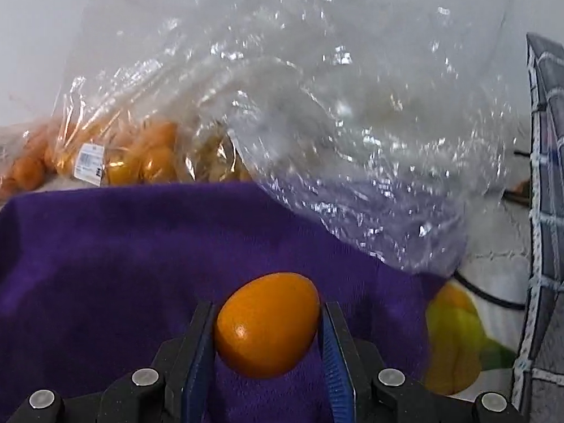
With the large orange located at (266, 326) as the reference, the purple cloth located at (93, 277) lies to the left in the picture.
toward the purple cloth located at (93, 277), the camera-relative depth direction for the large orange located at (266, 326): farther
